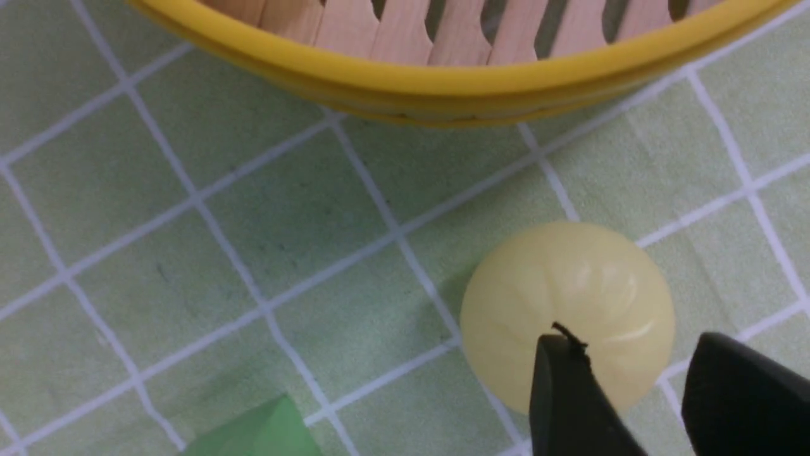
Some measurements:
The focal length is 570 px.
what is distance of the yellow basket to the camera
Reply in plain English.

About 10.7 cm.

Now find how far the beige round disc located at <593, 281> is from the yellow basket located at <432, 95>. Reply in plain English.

approx 6.4 cm

